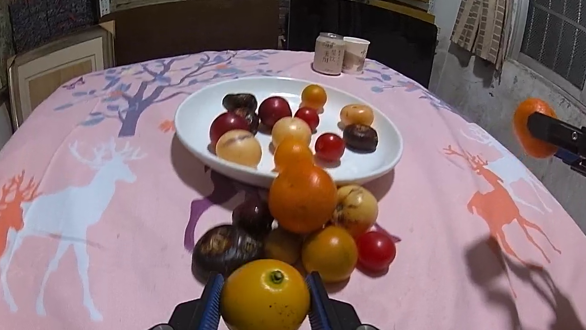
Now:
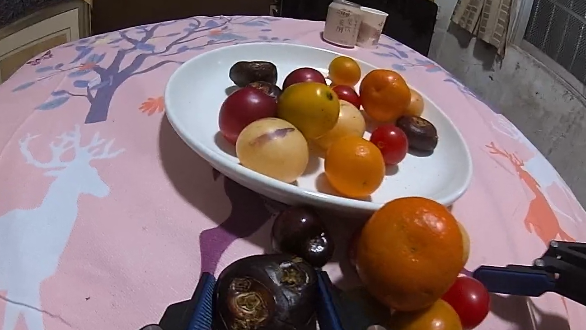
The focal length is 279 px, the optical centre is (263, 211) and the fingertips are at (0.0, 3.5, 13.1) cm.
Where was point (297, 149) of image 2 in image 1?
[251, 147]
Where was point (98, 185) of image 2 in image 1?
[129, 174]
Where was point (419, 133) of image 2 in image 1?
[360, 136]
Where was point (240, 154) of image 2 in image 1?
[218, 152]
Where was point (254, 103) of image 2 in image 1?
[230, 122]
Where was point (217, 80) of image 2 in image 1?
[213, 108]
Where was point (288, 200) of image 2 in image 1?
[248, 178]
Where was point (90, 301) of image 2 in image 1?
[119, 237]
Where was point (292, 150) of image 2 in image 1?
[247, 148]
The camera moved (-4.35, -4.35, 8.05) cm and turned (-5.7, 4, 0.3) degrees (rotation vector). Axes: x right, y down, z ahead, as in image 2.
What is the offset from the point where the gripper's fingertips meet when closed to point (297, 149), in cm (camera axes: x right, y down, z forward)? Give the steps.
Same point in image 1: (251, 147)
Lens distortion: small
Without the rotation = (251, 147) rotated by (5.7, -4, -0.3) degrees = (230, 117)
Shift in x = 230 - 297 = -67 px
Pixels from centre = 230 - 263 = -33 px
Depth = (focal length * move right - pixels from centre * move ahead) / shift = (279 * (-4.35) - (-33) * 8.05) / (-67) = (-1213.65 - (-265.65)) / (-67) = -948 / (-67) = 14.1 cm
Right of the camera = (x - centre x) * depth / focal length = (297 - 263) * 14.1 / 279 = 1.7 cm
Down from the camera = (y - centre y) * depth / focal length = (149 - 211) * 14.1 / 279 = -3.1 cm
Offset = (right, down, depth) - fingertips = (1.7, -3.1, 14.1) - (0.0, 3.5, 13.1) = (1.7, -6.6, 1.0) cm
Would the fingertips close on that exact spot? no
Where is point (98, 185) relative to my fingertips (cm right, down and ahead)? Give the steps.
Same point in image 1: (129, 174)
Lens distortion: significant, but it mostly cancels in the depth
Without the rotation = (129, 174) rotated by (5.7, -4, -0.3) degrees = (101, 144)
Shift in y = 144 - 185 = -41 px
Pixels from centre = 144 - 211 = -67 px
Depth = (focal length * move down - pixels from centre * move ahead) / shift = (279 * (-4.35) - (-67) * 8.05) / (-41) = (-1213.65 - (-539.35)) / (-41) = -674.3 / (-41) = 16.4 cm
Right of the camera ≈ -11.1 cm
Down from the camera ≈ -1.8 cm
Offset = (right, down, depth) - fingertips = (-11.1, -1.8, 16.4) - (0.0, 3.5, 13.1) = (-11.1, -5.3, 3.3) cm
Would the fingertips close on that exact spot? no
